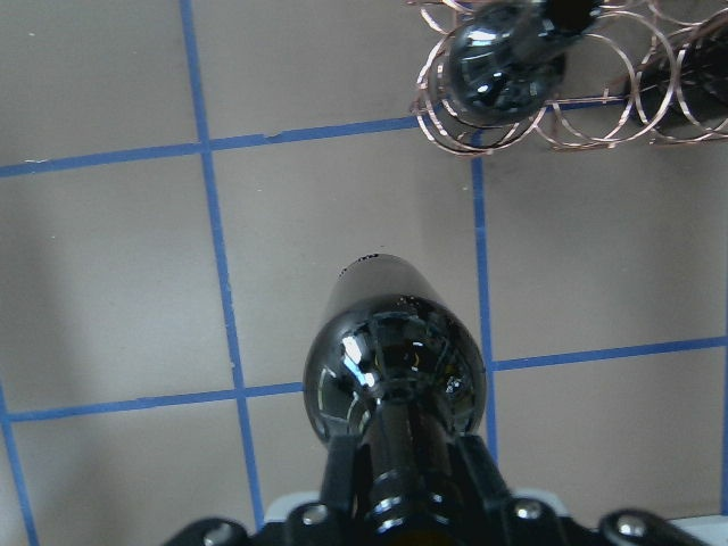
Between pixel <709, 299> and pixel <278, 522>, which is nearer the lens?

pixel <278, 522>

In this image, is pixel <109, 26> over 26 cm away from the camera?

yes

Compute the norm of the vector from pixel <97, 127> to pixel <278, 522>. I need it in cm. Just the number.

46.6

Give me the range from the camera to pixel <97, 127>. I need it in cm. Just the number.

47.4

